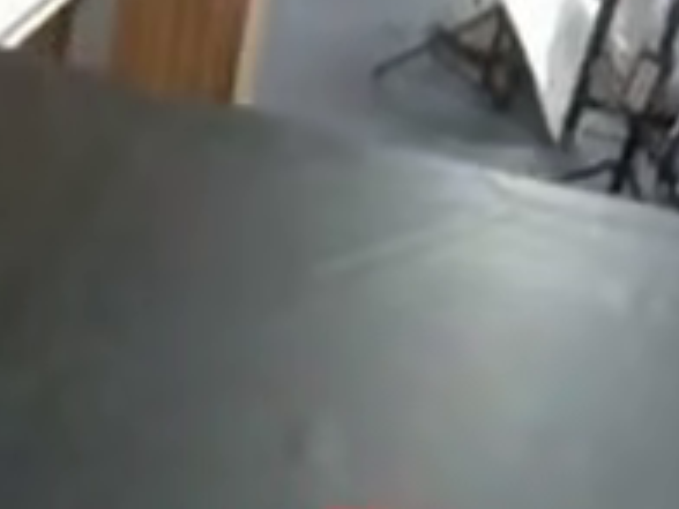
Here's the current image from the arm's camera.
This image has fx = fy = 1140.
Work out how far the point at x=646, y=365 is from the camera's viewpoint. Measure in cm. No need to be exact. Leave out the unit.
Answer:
45
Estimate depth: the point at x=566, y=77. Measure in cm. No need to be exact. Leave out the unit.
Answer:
331
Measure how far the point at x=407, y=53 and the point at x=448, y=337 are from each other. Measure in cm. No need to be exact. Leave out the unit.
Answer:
320
